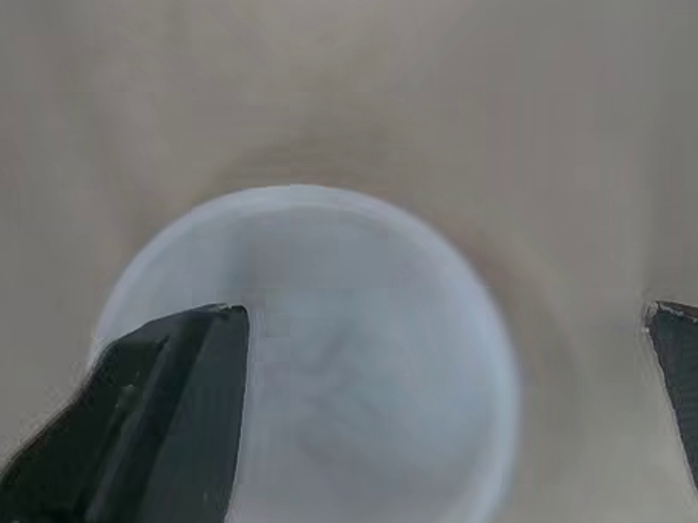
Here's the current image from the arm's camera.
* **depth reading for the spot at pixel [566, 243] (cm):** 9.4
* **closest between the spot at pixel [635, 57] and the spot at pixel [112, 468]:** spot at pixel [112, 468]
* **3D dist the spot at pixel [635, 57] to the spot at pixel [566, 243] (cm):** 3.2
